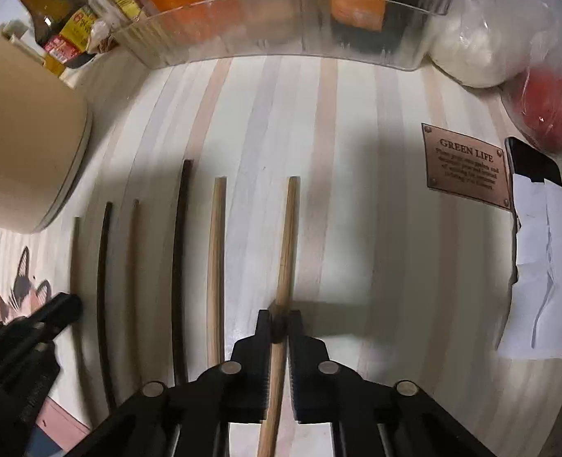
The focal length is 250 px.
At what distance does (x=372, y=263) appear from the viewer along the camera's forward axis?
0.426ft

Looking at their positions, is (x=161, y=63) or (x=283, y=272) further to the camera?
(x=161, y=63)

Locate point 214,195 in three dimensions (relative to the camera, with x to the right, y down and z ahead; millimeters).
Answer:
(-39, -20, 148)

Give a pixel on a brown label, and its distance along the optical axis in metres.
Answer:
[465,163], 0.135 metres

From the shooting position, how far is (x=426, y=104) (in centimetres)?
14.6

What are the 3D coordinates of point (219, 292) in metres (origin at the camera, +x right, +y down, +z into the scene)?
(-0.034, 0.035, 0.135)

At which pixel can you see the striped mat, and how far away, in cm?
(363,180), 14.0 cm

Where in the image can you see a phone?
(535, 163)

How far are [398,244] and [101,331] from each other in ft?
0.669

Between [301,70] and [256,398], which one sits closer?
[256,398]

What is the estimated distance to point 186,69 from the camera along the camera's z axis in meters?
0.178

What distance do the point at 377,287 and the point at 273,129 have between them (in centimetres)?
11.2

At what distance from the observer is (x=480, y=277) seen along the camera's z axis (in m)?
0.119

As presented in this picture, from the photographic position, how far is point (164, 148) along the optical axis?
16.1 cm

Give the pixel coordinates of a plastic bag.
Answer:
(547,106)

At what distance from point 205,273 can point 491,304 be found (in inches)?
6.99

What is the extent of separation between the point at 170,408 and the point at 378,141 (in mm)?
165

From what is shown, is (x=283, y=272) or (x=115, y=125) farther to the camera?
(x=115, y=125)

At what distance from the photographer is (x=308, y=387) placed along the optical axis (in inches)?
2.65

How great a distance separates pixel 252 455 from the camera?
112 mm

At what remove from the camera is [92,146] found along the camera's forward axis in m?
0.176
